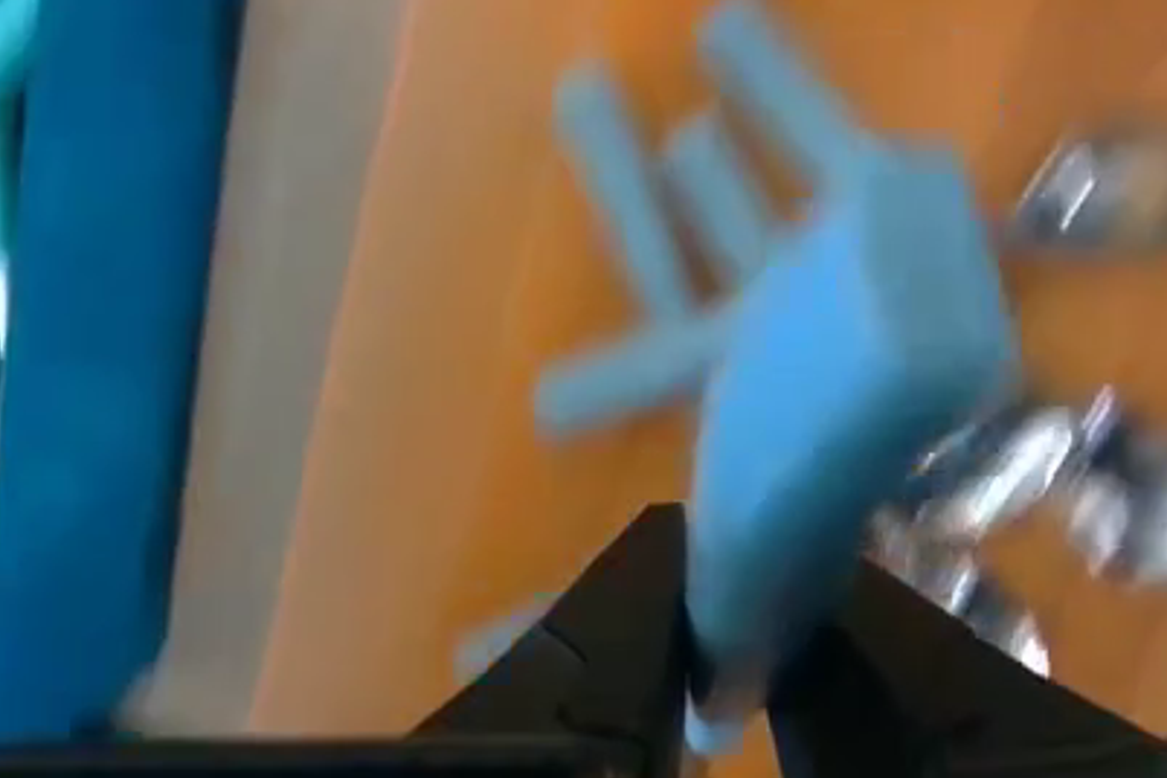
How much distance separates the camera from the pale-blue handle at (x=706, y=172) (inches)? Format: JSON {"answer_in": 8.7}
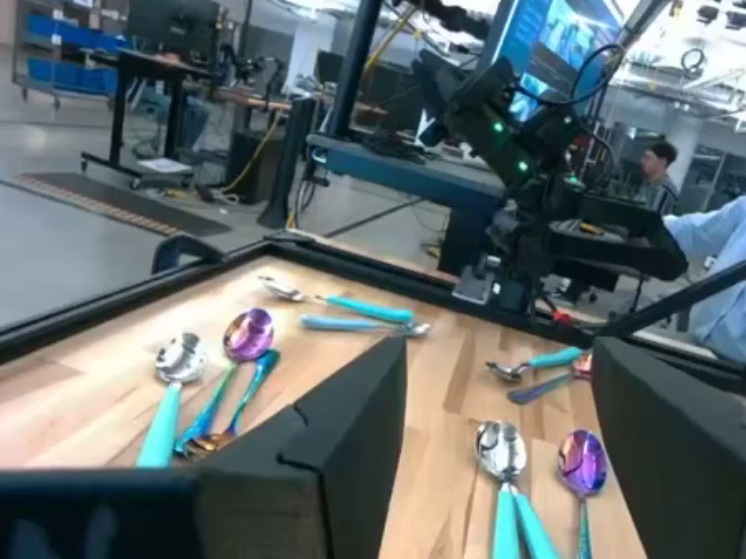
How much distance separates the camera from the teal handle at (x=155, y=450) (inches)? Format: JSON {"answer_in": 13.4}
